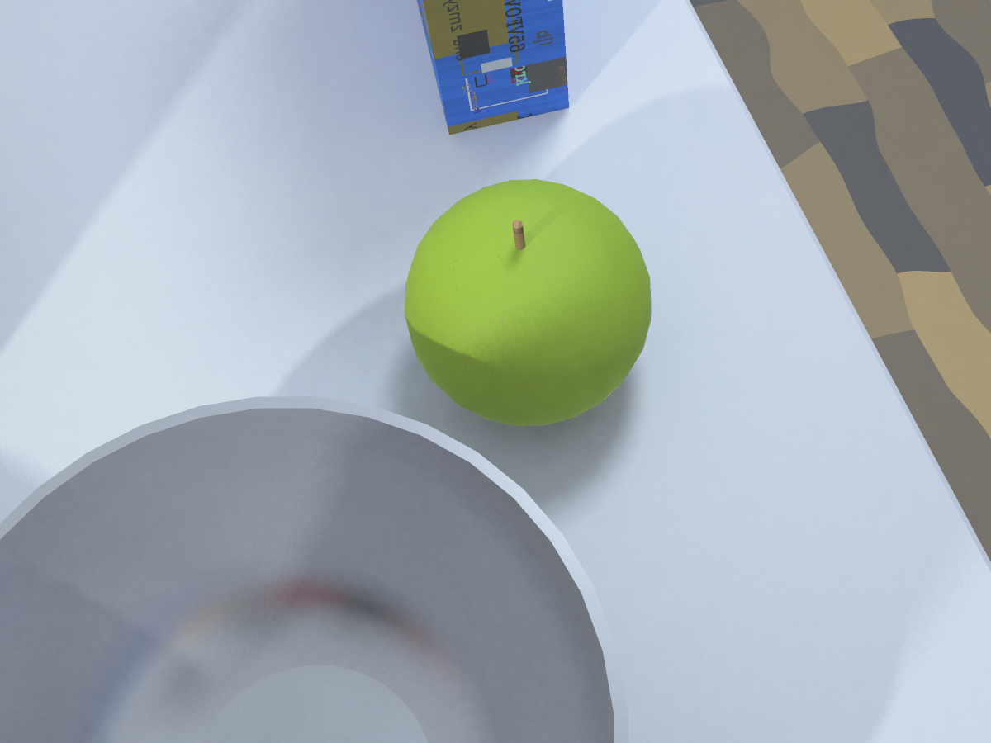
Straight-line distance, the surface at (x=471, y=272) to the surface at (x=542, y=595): 81 mm.
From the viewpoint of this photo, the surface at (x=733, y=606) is 376 mm away.
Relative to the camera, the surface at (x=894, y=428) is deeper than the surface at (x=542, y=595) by 56 mm.
